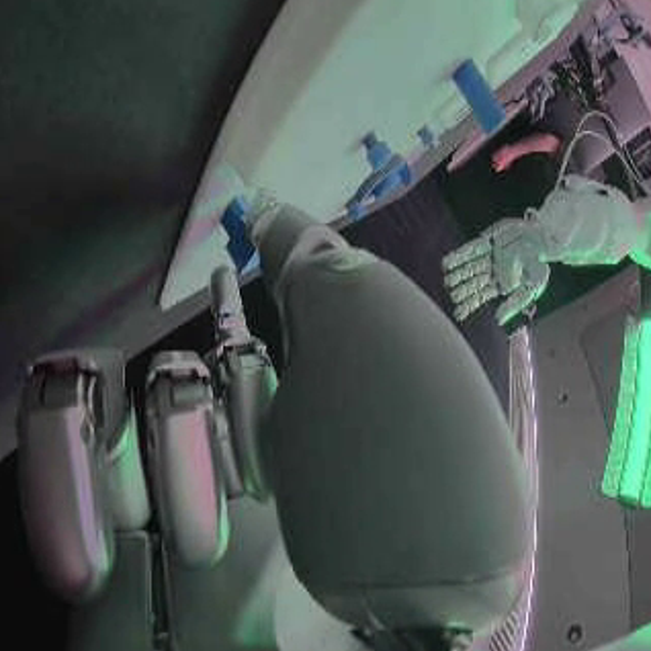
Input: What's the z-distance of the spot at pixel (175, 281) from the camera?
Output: 15 cm.
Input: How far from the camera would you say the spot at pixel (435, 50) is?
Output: 9 cm or so.
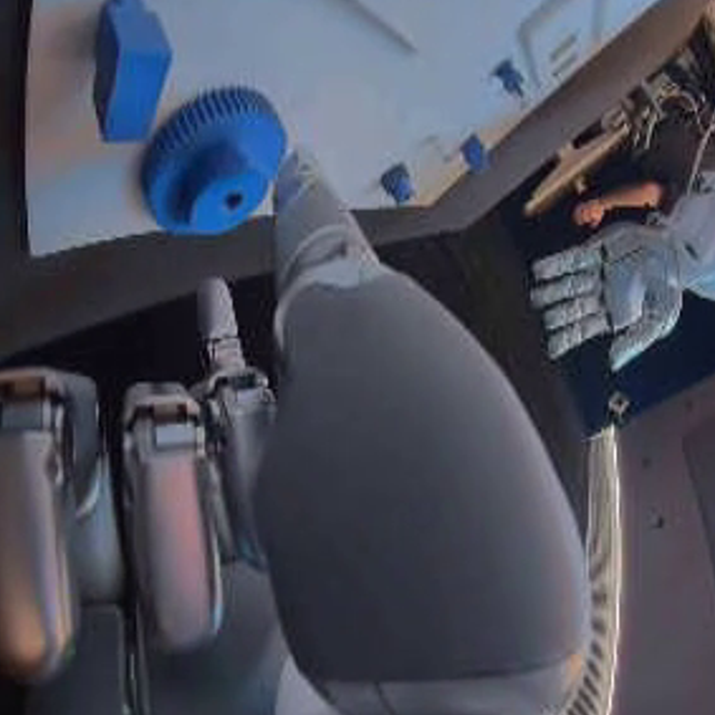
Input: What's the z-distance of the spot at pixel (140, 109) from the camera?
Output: 6 cm.
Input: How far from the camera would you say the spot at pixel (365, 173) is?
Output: 23 cm or so.
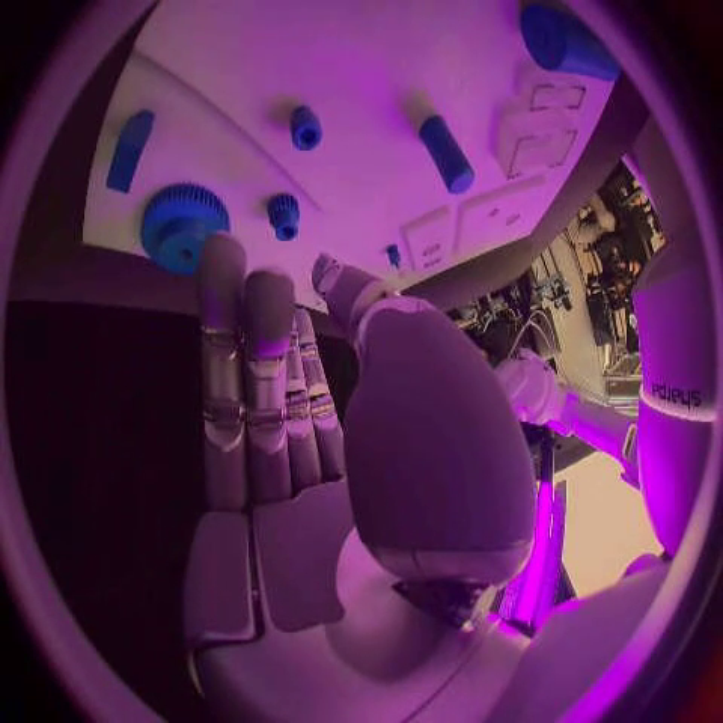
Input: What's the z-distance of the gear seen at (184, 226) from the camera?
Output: 9 cm.
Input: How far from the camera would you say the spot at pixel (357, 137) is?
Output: 9 cm or so.
